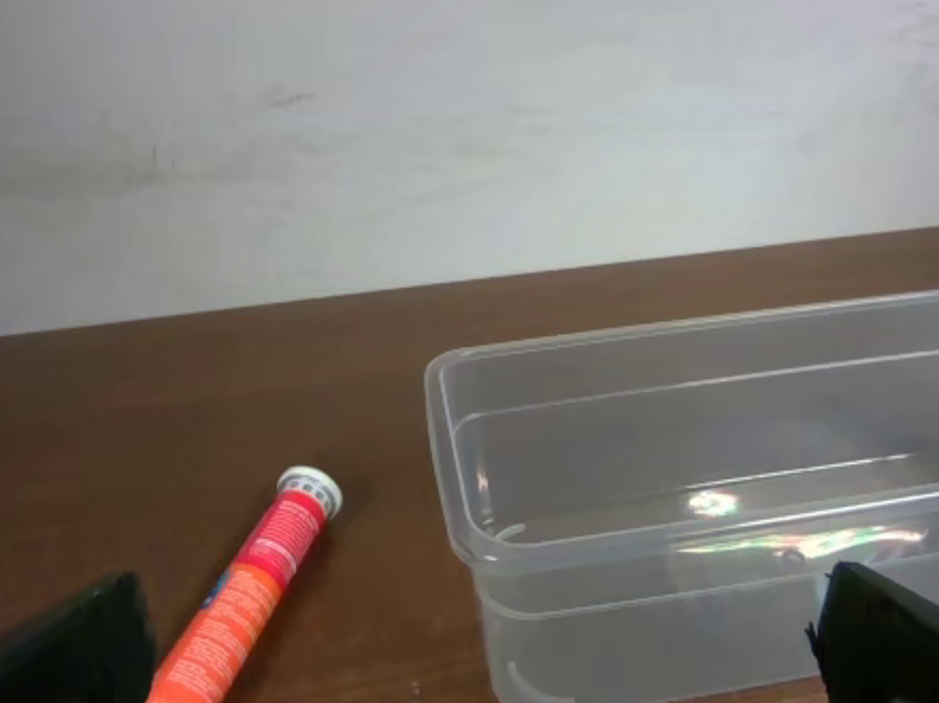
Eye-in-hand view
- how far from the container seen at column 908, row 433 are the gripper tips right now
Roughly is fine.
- About 14in.
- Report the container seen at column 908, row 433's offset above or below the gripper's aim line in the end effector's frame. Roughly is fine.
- Down: 5in.
